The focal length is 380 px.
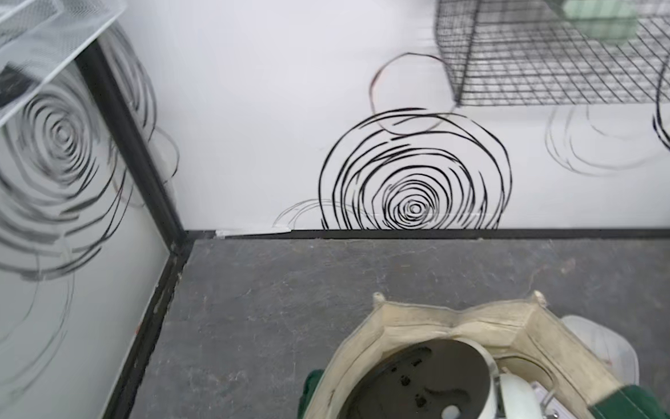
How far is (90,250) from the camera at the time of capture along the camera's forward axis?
0.50 m

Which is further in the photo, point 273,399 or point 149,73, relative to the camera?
point 149,73

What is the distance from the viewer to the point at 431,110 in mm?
563

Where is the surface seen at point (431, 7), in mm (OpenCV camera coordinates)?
(115, -225, 476)

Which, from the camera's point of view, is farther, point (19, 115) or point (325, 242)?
point (325, 242)

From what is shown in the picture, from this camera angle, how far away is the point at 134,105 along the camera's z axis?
0.57 metres

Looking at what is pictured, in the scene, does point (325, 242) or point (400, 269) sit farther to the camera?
point (325, 242)

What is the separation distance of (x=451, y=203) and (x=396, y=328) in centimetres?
40.7

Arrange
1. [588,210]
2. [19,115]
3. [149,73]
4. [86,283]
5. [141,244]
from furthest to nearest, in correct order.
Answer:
[588,210] → [141,244] → [149,73] → [86,283] → [19,115]

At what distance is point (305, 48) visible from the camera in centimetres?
51.6

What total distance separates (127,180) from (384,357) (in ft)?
1.61

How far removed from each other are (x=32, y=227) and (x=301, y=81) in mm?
368

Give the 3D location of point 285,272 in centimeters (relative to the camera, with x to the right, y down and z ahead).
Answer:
(-7.7, 9.3, 59.1)

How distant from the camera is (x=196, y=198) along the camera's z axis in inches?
26.45

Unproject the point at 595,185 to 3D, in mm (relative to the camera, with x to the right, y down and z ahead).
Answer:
(414, -34, 629)

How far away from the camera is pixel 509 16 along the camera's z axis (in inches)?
18.64

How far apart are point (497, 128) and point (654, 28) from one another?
195 mm

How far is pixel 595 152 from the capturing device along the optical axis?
1.944ft

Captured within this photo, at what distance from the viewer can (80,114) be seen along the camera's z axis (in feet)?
1.64

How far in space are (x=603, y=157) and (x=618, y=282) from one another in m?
0.18

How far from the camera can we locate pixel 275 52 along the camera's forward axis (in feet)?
1.71

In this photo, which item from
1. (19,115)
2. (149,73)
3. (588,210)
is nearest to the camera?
(19,115)

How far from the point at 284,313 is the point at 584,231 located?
48.9 centimetres
